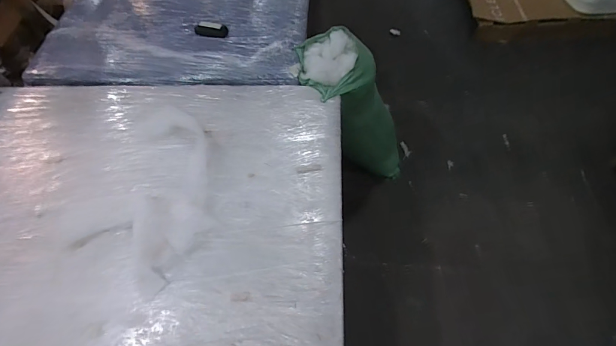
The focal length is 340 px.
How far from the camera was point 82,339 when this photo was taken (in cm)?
69.0

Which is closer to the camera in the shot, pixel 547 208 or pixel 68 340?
pixel 68 340

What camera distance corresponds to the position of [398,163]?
1.552 m

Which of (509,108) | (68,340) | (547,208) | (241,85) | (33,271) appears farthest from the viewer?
(509,108)

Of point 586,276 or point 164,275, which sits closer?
point 164,275

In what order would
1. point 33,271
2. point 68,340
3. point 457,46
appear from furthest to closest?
point 457,46 > point 33,271 > point 68,340

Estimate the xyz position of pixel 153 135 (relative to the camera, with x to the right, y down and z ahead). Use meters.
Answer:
(-0.426, -0.103, 0.928)

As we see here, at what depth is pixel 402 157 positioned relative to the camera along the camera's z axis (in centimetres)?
156.8

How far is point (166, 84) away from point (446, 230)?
48.14 inches

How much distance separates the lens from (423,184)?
1.571 m

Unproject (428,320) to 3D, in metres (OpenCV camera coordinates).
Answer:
(0.452, 0.553, 1.258)

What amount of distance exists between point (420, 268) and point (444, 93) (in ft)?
2.994

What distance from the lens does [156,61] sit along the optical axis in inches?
42.05

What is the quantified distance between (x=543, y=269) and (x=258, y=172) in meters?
1.218

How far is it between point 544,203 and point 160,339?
1.594 m

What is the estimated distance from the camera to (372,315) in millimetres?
1329

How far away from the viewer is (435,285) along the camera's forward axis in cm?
127.5

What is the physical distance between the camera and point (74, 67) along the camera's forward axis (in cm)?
108.1

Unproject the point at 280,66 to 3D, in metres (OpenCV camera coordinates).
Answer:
(-0.084, -0.327, 1.034)

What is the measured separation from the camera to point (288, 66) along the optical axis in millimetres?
1029

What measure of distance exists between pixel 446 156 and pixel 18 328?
1.663 meters

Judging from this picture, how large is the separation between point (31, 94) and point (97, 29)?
12.31 inches

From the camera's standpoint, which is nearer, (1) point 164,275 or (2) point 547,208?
(1) point 164,275
